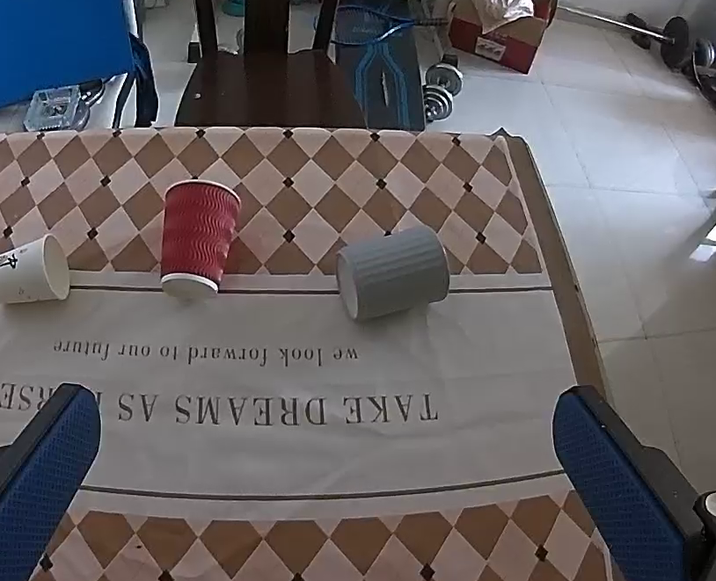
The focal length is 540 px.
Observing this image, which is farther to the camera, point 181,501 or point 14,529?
point 181,501

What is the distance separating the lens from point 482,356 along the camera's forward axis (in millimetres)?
593

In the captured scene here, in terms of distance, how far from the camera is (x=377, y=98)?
5.539ft

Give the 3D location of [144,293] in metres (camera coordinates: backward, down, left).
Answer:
(-0.572, 0.006, 0.236)

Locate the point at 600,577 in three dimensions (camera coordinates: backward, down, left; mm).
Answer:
(-475, 309, -257)

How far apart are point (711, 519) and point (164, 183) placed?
0.679 metres

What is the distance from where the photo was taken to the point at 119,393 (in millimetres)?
510

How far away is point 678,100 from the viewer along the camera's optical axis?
88.37 inches

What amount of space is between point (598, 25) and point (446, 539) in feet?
9.391

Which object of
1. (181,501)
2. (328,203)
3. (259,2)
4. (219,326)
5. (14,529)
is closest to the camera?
(14,529)

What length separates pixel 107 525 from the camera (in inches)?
17.42

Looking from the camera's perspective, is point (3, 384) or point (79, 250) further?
point (79, 250)

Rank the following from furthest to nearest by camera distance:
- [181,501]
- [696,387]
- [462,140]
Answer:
[696,387] → [462,140] → [181,501]

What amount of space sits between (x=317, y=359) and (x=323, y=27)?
1051mm

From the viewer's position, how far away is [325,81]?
130.2cm

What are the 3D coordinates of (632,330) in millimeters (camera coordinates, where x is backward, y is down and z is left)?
(-1509, 137, -839)

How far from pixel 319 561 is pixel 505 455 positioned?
0.709 feet

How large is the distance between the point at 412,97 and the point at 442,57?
17.74 inches

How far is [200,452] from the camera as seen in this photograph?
496 millimetres

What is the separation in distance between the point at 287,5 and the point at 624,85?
1.765 m

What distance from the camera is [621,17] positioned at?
244.3cm

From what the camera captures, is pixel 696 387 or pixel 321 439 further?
pixel 696 387

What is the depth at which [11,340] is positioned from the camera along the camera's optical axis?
514 millimetres
